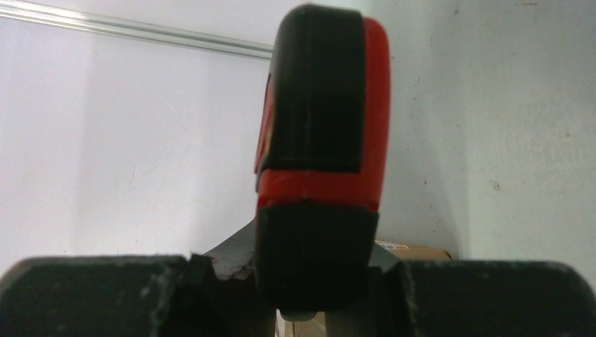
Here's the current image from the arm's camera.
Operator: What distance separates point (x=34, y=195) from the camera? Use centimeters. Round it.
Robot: Close to 62 centimeters.
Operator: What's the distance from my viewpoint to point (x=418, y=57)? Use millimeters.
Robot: Maybe 266 millimeters.
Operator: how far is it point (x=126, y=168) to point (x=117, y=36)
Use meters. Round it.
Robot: Around 0.31 meters.
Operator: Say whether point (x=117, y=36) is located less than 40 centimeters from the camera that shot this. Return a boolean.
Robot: false
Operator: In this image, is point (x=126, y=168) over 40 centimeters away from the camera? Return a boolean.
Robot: true
